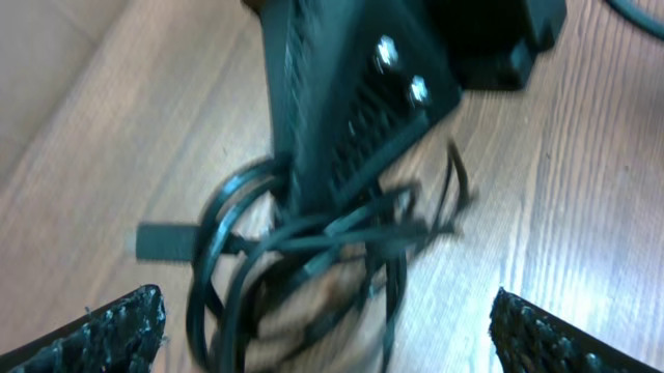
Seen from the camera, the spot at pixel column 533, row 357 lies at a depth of 7.8 cm.
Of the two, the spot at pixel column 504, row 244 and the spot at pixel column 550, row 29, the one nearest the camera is the spot at pixel column 550, row 29.
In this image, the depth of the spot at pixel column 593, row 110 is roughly 39.2 cm.
